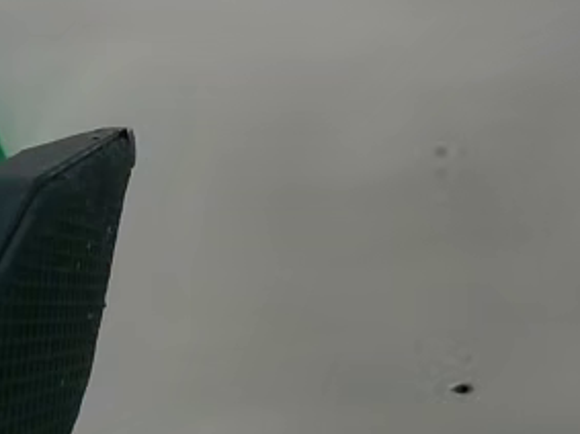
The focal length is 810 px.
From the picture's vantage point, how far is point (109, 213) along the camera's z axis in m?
0.098

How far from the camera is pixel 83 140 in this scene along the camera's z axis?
97 millimetres

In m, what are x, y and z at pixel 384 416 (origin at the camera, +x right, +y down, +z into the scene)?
(0.016, 0.033, 0.139)

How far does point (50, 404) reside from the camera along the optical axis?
0.258ft

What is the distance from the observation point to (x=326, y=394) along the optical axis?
5.61 inches

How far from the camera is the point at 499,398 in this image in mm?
140

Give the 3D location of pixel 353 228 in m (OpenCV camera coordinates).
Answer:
(0.013, 0.002, 0.162)

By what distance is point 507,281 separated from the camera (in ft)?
0.501

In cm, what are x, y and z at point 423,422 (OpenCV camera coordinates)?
(2.2, 3.4, 13.9)

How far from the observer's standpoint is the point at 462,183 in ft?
0.547

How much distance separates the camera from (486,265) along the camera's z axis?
155mm

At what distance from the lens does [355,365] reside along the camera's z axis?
0.145m
